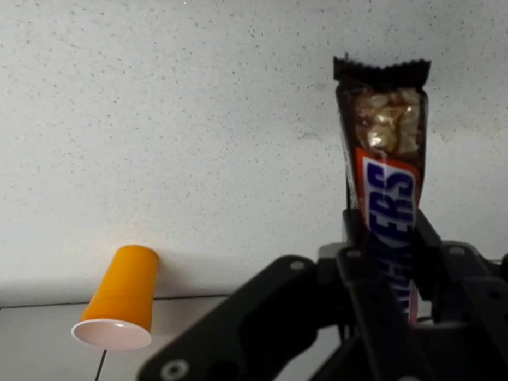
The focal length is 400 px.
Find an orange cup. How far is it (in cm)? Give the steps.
Pixel: (124, 289)
Opposite edges: (109, 350), (119, 248)
Apparent span = √((119 - 109)² + (350 - 248)²) = 102 px
Actual span ≈ 13.2 cm
Distance = focal length · actual span / apparent span = 400 · 13.2 / 102 = 51.8 cm
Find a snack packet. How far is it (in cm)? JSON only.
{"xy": [390, 188], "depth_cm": 14.1}
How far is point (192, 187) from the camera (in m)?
0.476
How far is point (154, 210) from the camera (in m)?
0.504
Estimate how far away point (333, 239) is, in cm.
56.3
